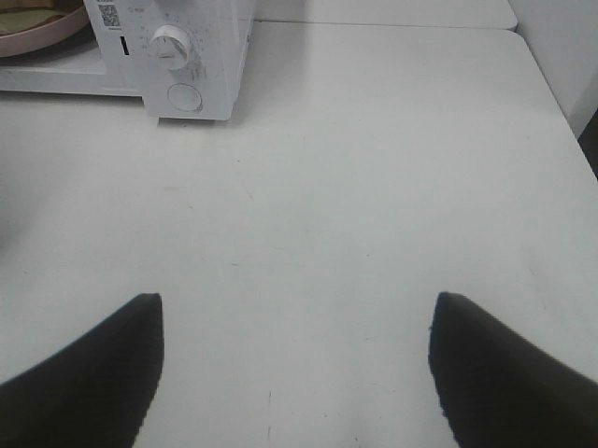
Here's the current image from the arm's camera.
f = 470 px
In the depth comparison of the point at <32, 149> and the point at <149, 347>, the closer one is the point at <149, 347>.
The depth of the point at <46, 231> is forty-four centimetres.
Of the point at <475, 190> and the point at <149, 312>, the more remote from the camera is the point at <475, 190>.
